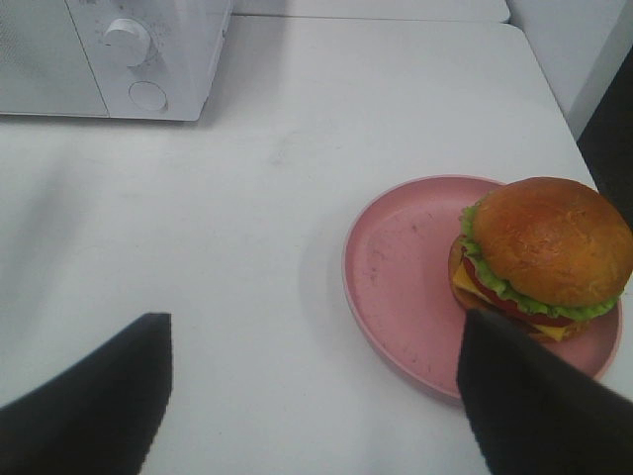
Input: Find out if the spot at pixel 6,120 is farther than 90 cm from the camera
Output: No.
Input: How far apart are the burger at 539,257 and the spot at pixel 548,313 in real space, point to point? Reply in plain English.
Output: Approximately 3.9 cm.
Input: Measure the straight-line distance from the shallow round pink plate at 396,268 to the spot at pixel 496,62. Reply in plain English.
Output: About 35.5 cm, straight-line.
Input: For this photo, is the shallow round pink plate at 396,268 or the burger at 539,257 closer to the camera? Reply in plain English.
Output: Looks like the burger.
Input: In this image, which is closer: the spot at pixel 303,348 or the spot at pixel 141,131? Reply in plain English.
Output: Should be the spot at pixel 303,348.
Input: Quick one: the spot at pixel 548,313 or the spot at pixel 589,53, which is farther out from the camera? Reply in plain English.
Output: The more distant is the spot at pixel 589,53.
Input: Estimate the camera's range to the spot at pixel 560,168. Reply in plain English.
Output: Looks like 49.9 cm.
